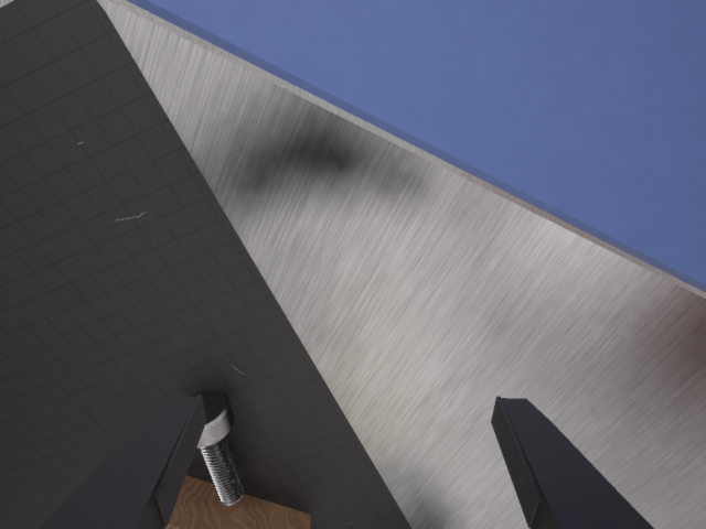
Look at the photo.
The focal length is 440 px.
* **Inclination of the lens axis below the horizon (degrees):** 62
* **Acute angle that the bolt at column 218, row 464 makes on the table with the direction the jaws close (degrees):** 84
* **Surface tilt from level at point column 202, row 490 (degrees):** 90
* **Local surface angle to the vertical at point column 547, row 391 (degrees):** 90
